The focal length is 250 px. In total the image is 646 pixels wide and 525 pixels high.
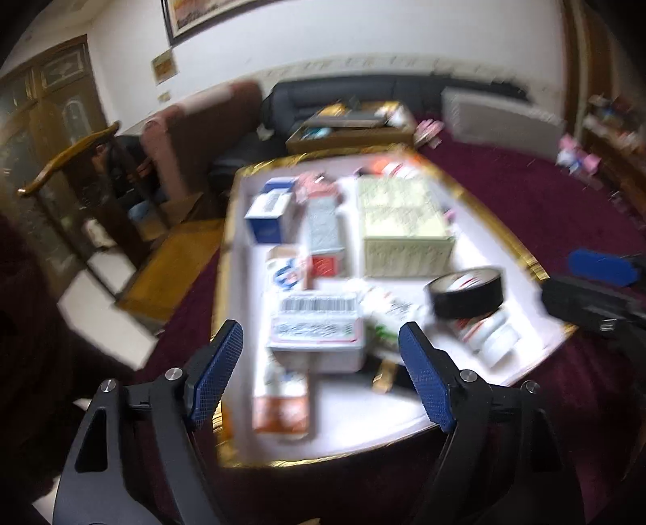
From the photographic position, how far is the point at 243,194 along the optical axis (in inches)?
10.81

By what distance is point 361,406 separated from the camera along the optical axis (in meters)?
0.130

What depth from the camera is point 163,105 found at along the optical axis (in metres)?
1.679

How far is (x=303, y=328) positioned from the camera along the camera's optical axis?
0.115 m

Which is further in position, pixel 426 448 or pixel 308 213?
pixel 308 213

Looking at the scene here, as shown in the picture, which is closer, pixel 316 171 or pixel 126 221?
pixel 316 171

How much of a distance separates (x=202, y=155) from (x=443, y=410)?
1418mm

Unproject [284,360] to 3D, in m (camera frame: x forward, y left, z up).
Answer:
(0.120, 0.018, -0.049)

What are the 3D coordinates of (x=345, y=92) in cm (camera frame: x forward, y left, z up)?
(123.4, -15.5, 102.8)

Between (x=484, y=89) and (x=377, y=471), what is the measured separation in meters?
1.791

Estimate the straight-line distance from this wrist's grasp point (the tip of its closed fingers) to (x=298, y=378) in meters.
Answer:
0.032

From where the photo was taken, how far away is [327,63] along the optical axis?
4.238 ft

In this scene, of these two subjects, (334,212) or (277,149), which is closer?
(334,212)

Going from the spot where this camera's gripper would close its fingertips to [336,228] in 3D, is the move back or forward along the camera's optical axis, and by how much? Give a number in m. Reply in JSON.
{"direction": "forward", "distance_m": 0.075}

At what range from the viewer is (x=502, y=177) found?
12.06 inches

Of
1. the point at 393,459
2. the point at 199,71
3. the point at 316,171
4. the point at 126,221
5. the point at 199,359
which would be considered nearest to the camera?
the point at 199,359

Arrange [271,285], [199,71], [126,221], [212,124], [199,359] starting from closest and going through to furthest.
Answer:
[199,359], [271,285], [126,221], [212,124], [199,71]

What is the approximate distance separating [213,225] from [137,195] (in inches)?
29.20

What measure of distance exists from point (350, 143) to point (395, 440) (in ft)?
1.212

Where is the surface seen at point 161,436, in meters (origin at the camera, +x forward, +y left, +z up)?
(0.044, 0.042, -0.046)

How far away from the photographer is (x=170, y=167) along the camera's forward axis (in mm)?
1010

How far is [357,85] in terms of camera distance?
1.196 meters

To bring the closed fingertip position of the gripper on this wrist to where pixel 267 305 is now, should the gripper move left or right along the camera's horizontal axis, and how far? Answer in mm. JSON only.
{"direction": "left", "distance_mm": 36}

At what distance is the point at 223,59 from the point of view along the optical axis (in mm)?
1339

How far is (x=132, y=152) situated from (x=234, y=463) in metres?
1.484

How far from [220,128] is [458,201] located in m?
1.415

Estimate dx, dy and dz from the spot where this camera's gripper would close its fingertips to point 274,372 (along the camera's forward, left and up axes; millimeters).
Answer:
(3, 26, -28)
